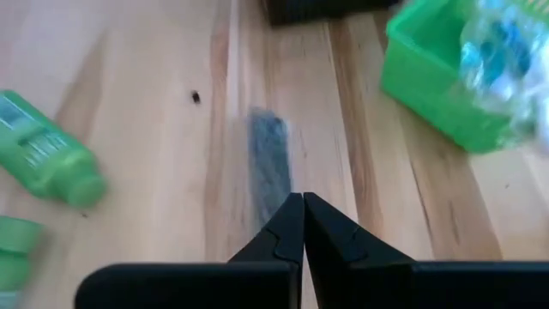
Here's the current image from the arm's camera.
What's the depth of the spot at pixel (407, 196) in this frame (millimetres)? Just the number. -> 187
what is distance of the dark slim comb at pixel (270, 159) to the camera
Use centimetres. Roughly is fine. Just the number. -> 19
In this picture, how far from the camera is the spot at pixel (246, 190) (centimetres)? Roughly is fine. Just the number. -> 18
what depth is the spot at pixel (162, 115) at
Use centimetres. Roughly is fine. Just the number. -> 20
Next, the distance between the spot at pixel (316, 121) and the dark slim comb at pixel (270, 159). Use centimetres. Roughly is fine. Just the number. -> 5
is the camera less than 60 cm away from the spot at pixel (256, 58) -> yes
